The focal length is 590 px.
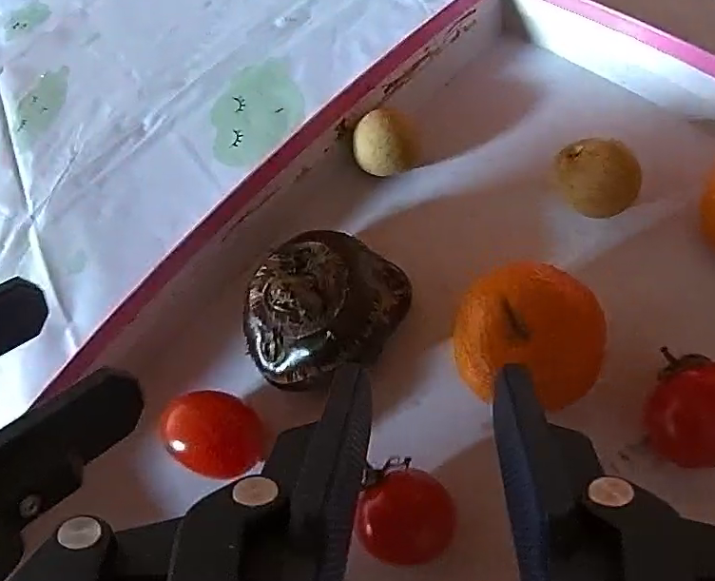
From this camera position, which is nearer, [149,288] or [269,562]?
[269,562]

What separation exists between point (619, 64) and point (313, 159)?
11.8 cm

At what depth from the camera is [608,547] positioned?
7.1 centimetres

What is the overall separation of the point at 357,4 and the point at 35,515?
9.91 inches

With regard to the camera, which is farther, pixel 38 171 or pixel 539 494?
pixel 38 171

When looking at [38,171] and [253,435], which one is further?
[38,171]

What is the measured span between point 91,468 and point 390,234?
136 mm

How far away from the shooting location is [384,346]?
0.588ft

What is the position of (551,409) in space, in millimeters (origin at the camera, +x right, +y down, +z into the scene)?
(49, 31, 142)

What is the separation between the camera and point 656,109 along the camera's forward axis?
186 millimetres

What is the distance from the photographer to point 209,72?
268 millimetres

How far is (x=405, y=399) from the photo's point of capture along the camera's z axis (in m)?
0.17

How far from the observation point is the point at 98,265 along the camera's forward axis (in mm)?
231

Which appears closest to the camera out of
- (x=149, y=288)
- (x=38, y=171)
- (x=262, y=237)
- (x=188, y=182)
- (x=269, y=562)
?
(x=269, y=562)

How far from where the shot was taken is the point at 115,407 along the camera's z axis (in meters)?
0.12

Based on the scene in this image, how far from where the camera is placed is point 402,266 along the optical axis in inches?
7.44

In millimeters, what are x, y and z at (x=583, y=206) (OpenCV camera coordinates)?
(68, -25, 167)

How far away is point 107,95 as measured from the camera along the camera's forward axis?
11.29 inches

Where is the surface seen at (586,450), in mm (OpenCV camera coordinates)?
(38, 28, 92)

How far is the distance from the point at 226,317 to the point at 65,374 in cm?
6.0

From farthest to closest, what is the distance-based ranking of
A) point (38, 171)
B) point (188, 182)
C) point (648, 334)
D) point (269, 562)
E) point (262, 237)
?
point (38, 171)
point (188, 182)
point (262, 237)
point (648, 334)
point (269, 562)

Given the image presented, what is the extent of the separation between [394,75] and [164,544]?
17.2 centimetres

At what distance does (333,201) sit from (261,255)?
0.03 metres
